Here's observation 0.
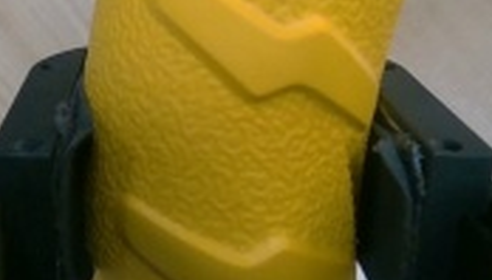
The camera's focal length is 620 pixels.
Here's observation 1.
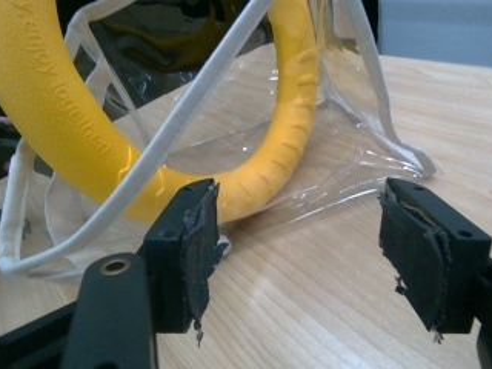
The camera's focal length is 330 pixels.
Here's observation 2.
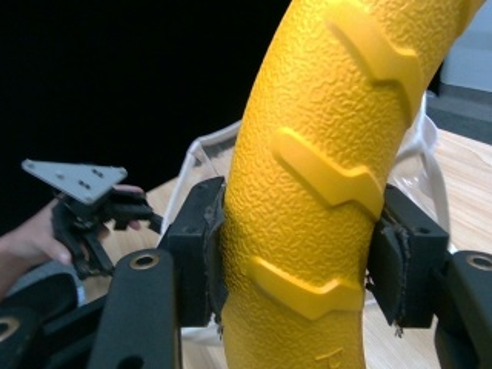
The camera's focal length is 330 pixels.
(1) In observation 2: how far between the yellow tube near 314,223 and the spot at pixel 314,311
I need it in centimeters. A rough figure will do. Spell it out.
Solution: two centimetres
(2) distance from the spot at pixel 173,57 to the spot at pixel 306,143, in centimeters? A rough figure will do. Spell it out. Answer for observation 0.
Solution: two centimetres
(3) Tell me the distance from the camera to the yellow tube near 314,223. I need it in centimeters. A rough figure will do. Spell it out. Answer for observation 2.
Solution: seven centimetres
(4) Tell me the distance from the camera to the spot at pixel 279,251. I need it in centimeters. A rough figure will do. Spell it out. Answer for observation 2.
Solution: eight centimetres
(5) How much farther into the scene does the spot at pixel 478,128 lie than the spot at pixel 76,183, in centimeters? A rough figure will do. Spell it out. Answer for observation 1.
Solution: ten centimetres
